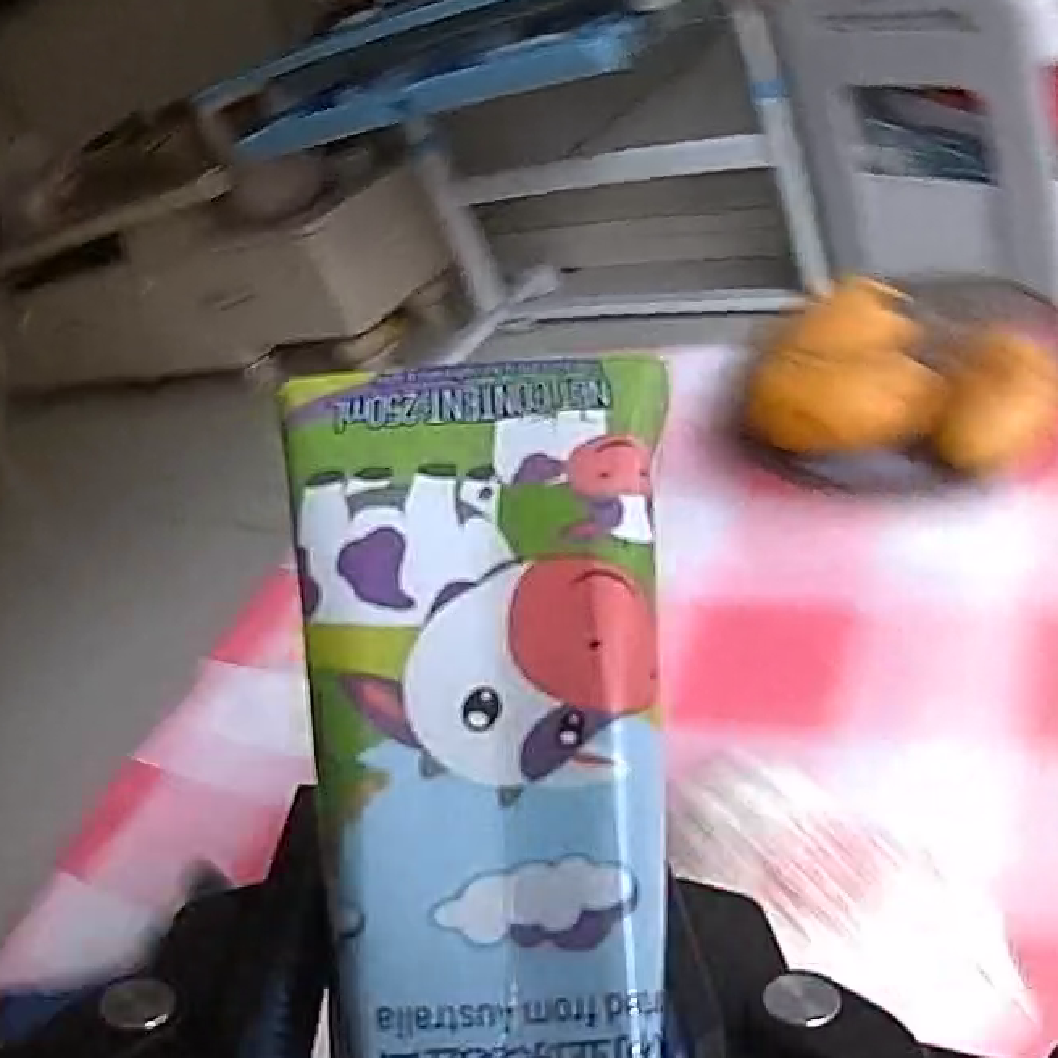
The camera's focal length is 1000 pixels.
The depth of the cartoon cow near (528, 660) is 8.4 cm.
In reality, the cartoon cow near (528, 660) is 2.4 cm wide.
